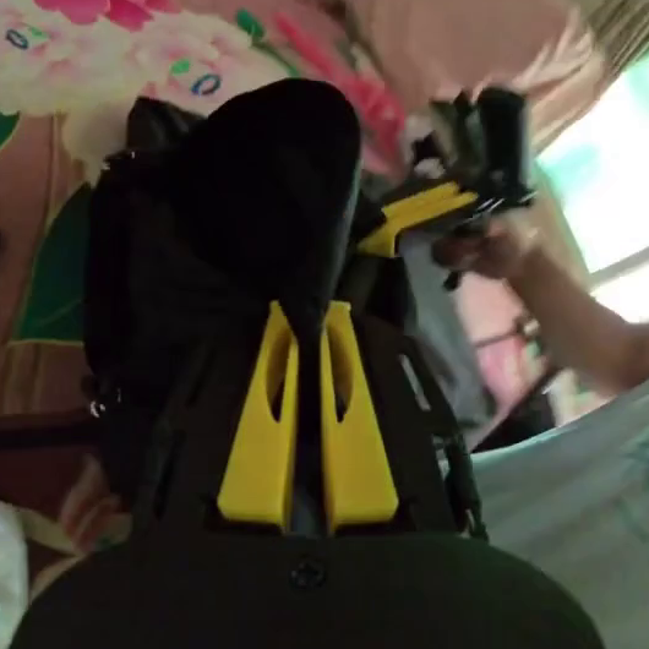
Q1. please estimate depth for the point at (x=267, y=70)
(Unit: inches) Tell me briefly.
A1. About 26.2 inches from the camera.

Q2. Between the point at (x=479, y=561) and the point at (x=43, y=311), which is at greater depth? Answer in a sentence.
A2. It's the point at (x=43, y=311).

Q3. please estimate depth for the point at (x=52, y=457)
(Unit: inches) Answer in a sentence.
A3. It's roughly 8.9 inches from the lens.

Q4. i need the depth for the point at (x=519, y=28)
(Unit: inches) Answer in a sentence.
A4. It's 33.8 inches away.

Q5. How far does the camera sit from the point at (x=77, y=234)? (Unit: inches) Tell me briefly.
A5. About 11.8 inches.

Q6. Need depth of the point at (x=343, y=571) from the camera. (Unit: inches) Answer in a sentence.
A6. I'd say 1.9 inches.

